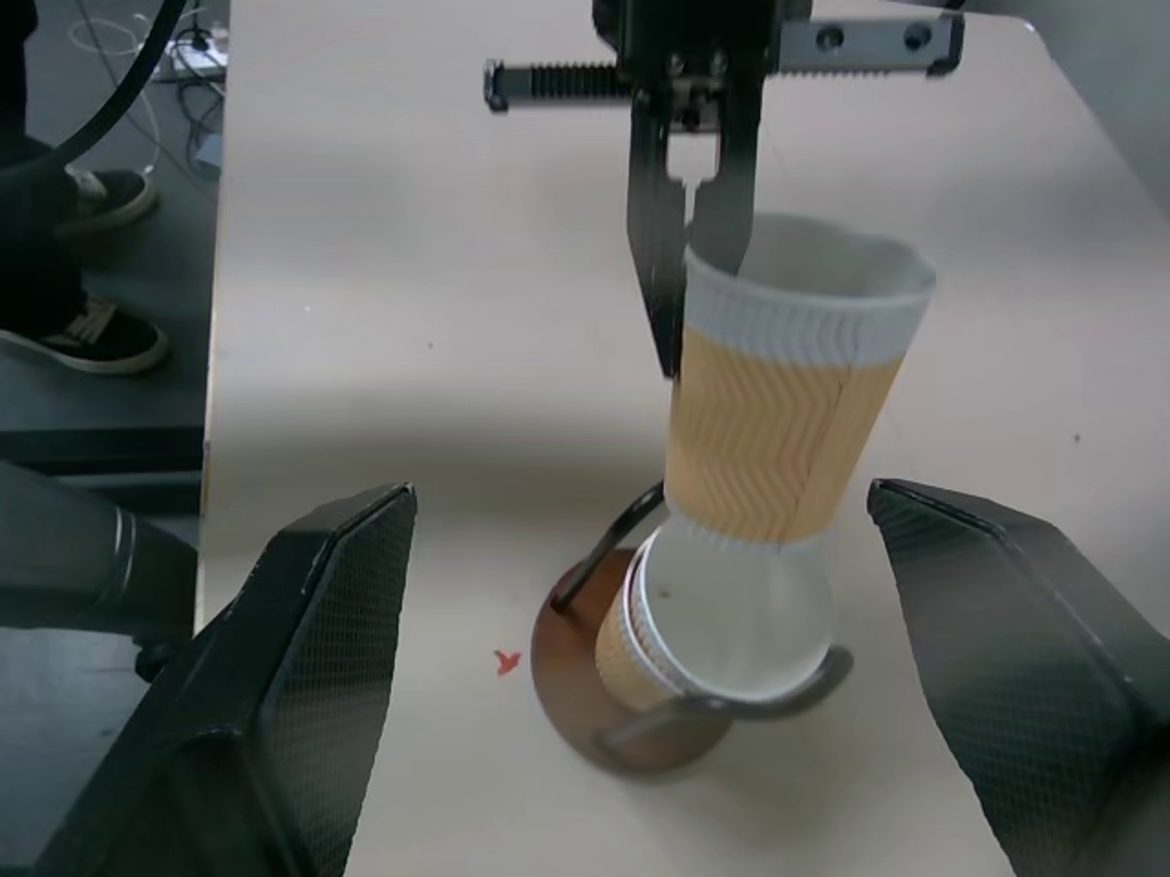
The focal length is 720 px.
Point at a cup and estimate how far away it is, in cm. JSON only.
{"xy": [794, 338], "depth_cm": 16.7}
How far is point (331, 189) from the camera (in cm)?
43.4
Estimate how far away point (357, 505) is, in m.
0.088
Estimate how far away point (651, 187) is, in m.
0.187
